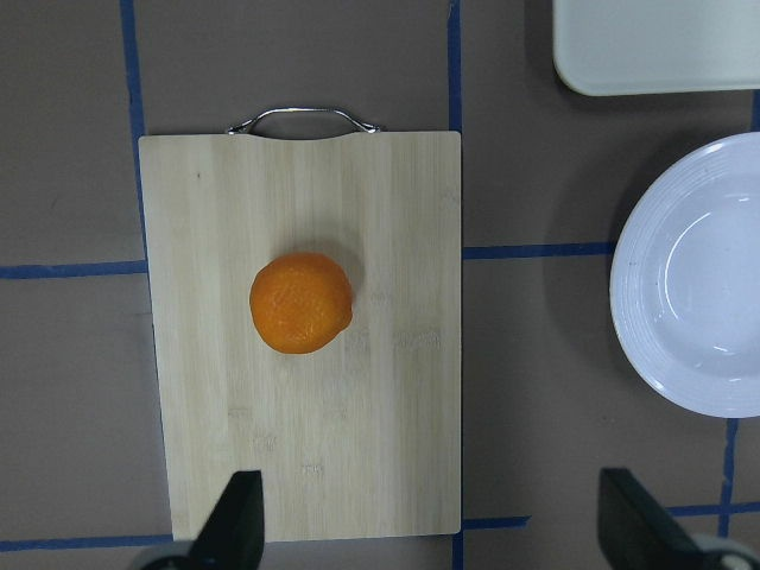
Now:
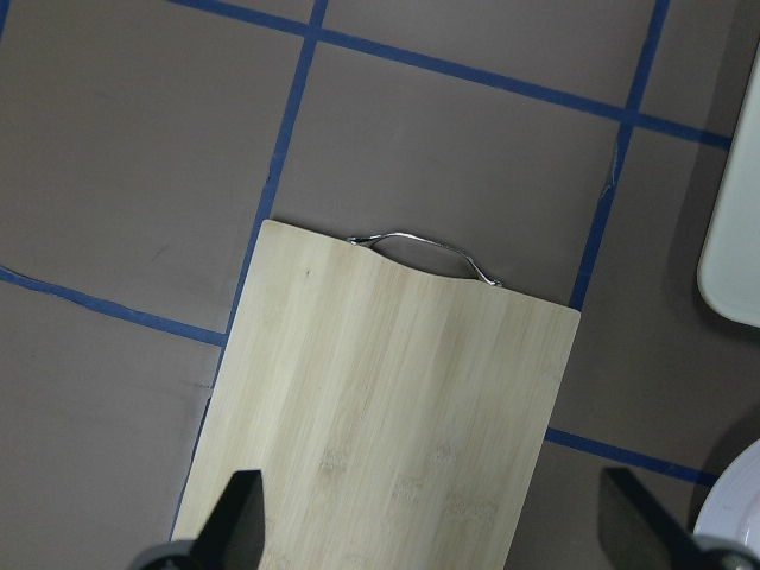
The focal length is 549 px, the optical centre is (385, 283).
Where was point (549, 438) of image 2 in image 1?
[466, 257]
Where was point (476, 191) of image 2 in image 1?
[330, 47]
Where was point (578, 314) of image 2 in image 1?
[458, 134]
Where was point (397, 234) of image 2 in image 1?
[270, 112]
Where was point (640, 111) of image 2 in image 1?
out of view
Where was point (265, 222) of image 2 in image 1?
[140, 140]
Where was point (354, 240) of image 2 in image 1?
[232, 130]
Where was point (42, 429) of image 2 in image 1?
[12, 400]
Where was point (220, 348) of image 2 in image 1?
[146, 274]
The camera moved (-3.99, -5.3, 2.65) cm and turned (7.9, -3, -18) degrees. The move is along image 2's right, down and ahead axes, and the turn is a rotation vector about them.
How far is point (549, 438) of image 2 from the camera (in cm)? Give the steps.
Same point in image 1: (466, 257)
Lens distortion: small
Without the rotation = (466, 257) rotated by (-7.9, 3, 18) degrees = (488, 363)
Parallax in y = 363 - 438 = -75 px
Pixels from centre = 363 - 283 = 80 px
Depth = (focal length * move down - pixels from centre * move ahead) / parallax = (549 * (-5.3) - 80 * 2.65) / (-75) = (-2909.7 - 212) / (-75) = -3121.7 / (-75) = 41.6 cm
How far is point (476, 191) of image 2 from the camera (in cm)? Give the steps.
Same point in image 1: (330, 47)
Lens distortion: small
Without the rotation = (330, 47) rotated by (-7.9, 3, 18) degrees = (421, 130)
Parallax in y = 130 - 191 = -61 px
Pixels from centre = 130 - 283 = -153 px
Depth = (focal length * move down - pixels from centre * move ahead) / parallax = (549 * (-5.3) - (-153) * 2.65) / (-61) = (-2909.7 - (-405.45)) / (-61) = -2504.25 / (-61) = 41.1 cm
